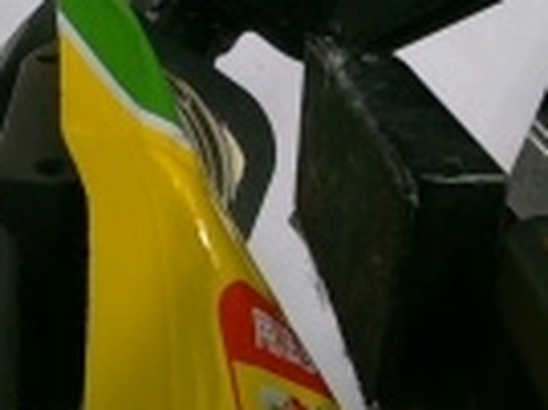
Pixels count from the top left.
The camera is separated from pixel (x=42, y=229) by 8.2 centimetres.
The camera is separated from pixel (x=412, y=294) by 8.4 centimetres.
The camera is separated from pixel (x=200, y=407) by 7.5 centimetres.
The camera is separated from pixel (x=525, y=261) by 7.7 centimetres.
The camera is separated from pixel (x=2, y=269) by 7.0 centimetres.
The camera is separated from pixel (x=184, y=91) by 21.9 centimetres.
